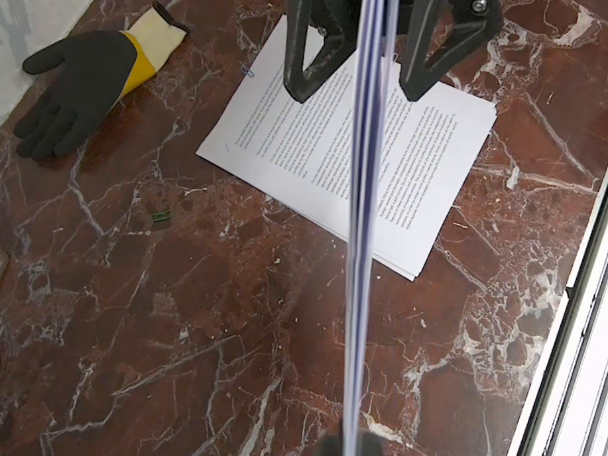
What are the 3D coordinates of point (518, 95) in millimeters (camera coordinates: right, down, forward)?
(258, -148, 501)

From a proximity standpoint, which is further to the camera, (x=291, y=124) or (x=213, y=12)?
(x=213, y=12)

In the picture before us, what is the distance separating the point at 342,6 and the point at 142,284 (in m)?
0.381

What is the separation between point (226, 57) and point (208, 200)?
0.185m

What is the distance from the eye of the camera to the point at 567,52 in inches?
19.80

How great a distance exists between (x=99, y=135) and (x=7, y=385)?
0.931 feet

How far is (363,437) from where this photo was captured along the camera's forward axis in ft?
0.292

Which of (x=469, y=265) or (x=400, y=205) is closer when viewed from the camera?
(x=469, y=265)

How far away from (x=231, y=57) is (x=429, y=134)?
0.275 meters

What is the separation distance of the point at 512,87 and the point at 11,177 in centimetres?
63.0

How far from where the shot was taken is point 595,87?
48.5cm

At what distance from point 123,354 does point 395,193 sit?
0.340m

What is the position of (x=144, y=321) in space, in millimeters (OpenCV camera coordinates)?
(-171, 95, 520)

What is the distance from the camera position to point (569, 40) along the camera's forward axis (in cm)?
50.6

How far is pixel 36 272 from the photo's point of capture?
561 millimetres

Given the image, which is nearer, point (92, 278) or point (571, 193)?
point (571, 193)

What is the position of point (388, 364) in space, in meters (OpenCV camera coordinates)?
(0.090, 0.131, 0.458)

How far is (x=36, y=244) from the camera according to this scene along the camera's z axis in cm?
57.1

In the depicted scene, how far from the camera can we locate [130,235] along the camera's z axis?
55.0 cm

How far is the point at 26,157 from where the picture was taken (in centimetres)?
58.8

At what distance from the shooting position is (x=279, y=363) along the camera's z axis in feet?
1.574
